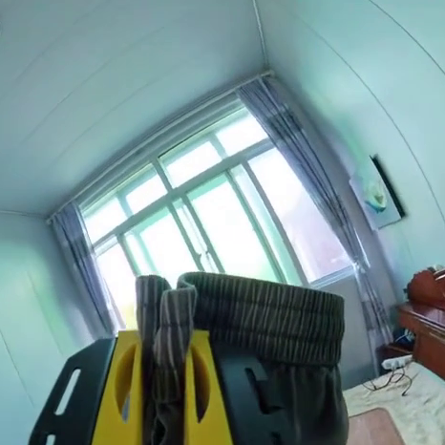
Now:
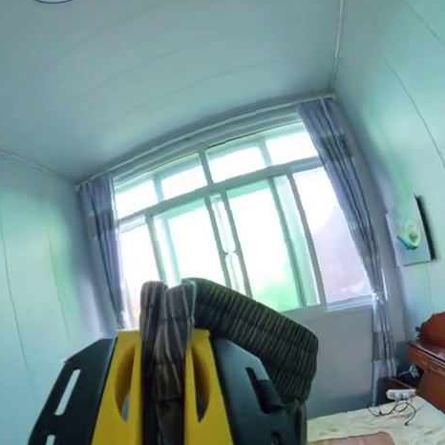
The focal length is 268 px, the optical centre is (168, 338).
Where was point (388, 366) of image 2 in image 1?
[383, 333]
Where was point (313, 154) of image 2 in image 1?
[263, 136]
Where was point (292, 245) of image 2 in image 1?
[262, 232]
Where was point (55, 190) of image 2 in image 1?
[27, 229]
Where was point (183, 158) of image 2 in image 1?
[140, 170]
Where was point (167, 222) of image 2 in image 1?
[139, 237]
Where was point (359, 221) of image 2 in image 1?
[323, 193]
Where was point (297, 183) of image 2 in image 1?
[254, 170]
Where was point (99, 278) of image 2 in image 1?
[86, 302]
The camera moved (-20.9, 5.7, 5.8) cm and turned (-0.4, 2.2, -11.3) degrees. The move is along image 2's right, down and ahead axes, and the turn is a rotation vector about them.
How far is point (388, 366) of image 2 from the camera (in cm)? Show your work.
In image 1: (383, 333)
Lens distortion: too large to triangulate
Depth ≈ 205.9 cm
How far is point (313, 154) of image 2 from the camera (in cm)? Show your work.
In image 1: (263, 136)
Lens distortion: too large to triangulate
Depth ≈ 210.8 cm
